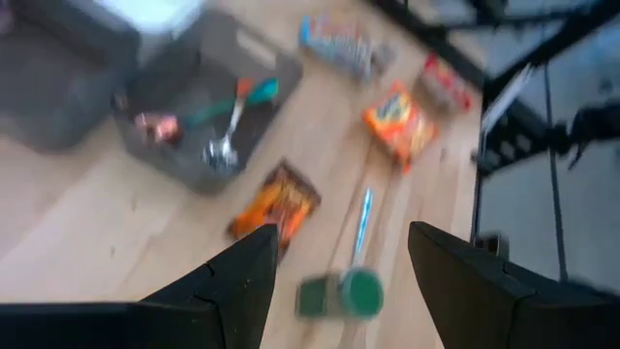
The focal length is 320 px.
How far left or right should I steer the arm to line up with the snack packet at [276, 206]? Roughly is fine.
left 53mm
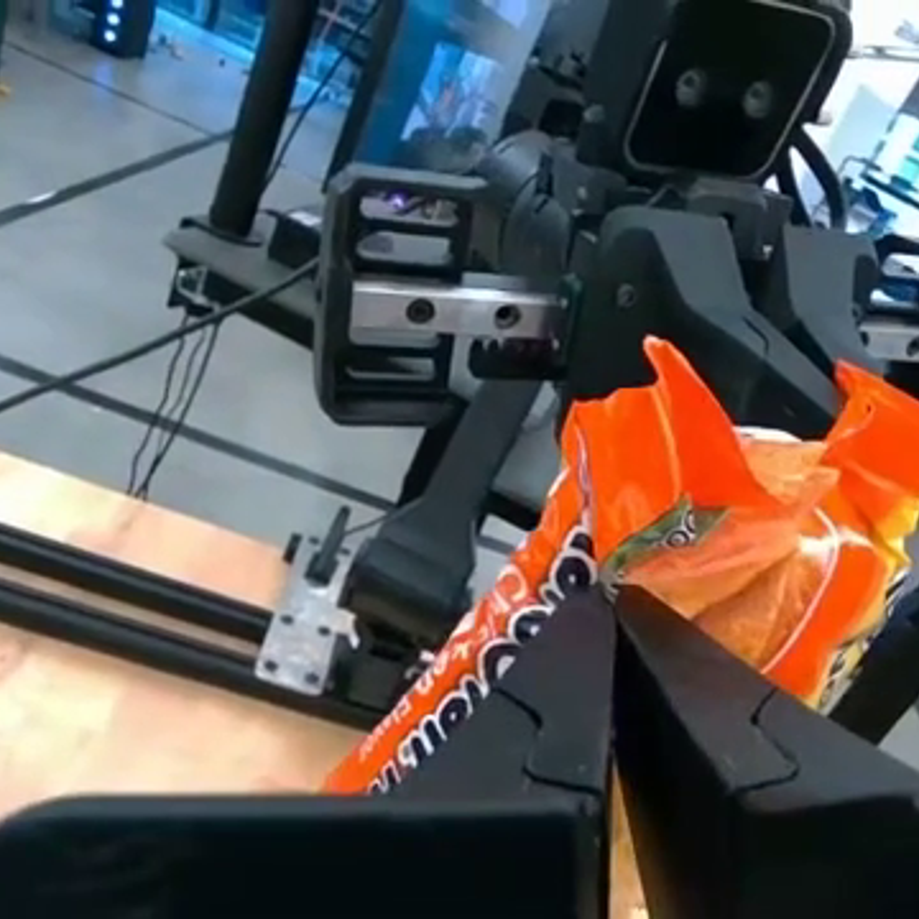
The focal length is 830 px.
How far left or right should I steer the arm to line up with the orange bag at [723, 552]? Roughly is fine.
right 15mm
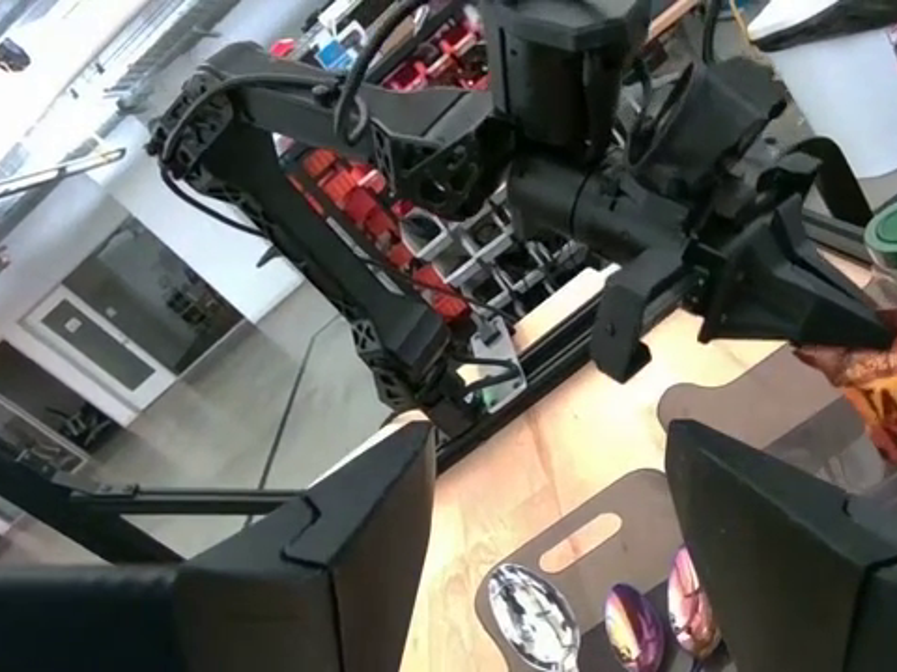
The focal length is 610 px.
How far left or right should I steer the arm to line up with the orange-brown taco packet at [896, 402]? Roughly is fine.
right 177mm
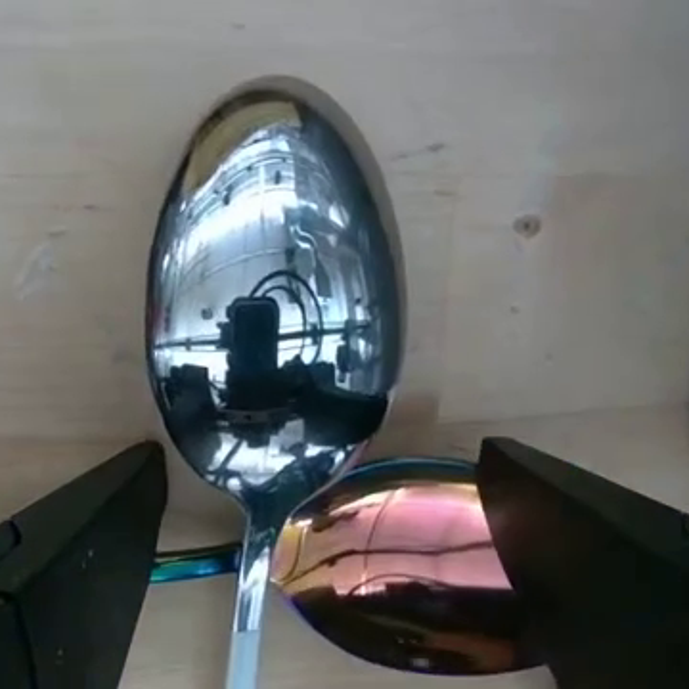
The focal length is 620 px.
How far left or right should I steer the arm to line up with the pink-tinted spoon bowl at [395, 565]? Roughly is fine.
right 14mm
